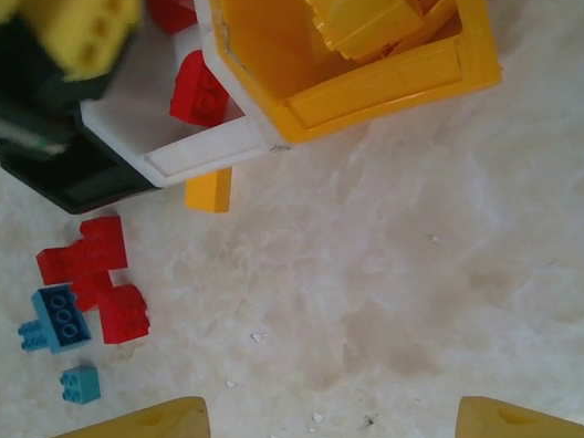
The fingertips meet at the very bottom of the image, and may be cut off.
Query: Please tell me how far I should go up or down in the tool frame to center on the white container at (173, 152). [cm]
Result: up by 0.8
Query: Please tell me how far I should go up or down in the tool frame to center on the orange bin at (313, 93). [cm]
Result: up by 4.9
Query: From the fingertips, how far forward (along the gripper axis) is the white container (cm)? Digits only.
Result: 22.1
